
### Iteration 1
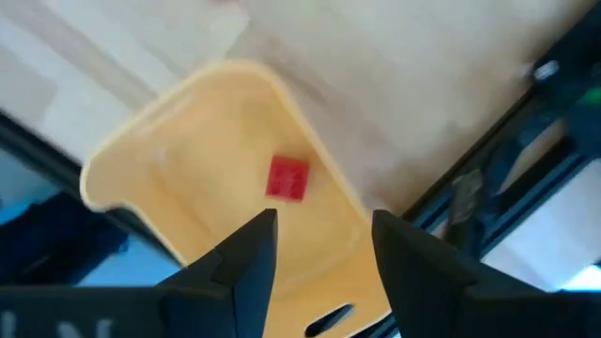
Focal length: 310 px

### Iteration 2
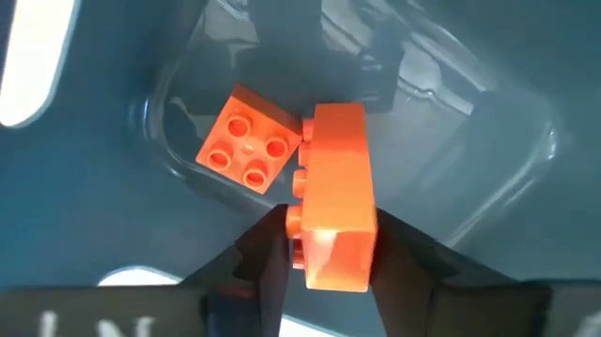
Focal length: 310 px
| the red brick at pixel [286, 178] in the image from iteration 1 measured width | 3 centimetres |
